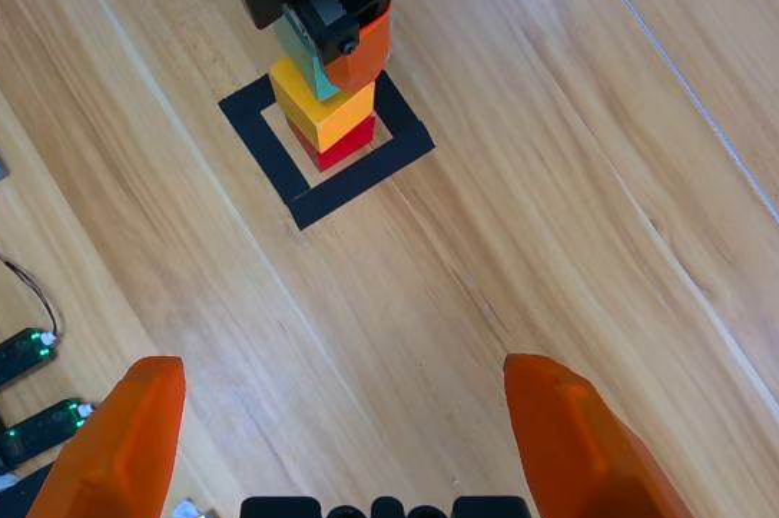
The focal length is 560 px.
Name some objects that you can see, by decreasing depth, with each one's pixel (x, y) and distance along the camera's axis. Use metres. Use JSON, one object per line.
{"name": "red block", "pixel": [363, 135], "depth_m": 0.340}
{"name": "yellow block", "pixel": [324, 123], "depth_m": 0.287}

